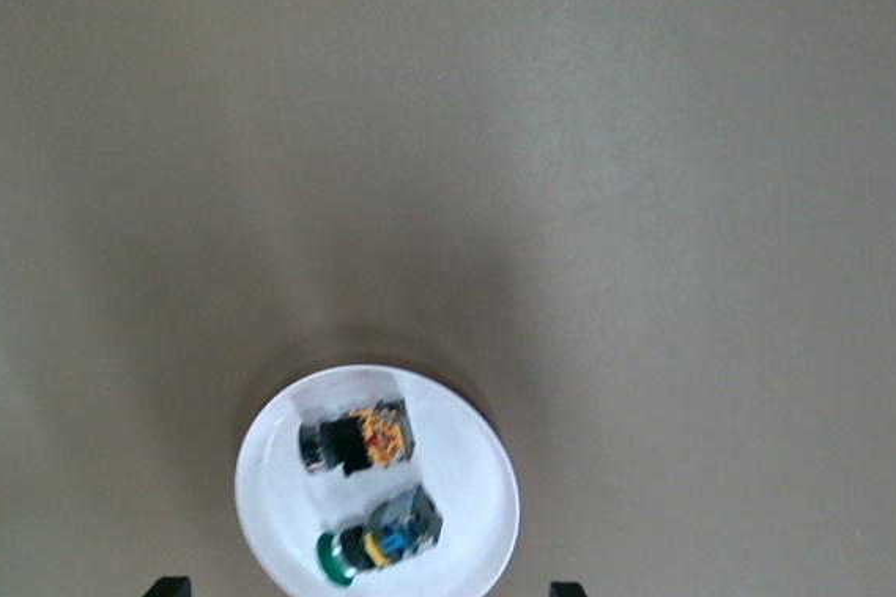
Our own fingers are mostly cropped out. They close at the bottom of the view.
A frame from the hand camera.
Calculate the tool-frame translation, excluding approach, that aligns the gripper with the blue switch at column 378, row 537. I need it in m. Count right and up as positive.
-0.010, -0.065
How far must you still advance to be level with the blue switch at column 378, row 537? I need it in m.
0.205
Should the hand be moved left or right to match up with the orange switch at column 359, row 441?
left
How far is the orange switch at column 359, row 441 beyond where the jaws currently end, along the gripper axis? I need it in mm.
203
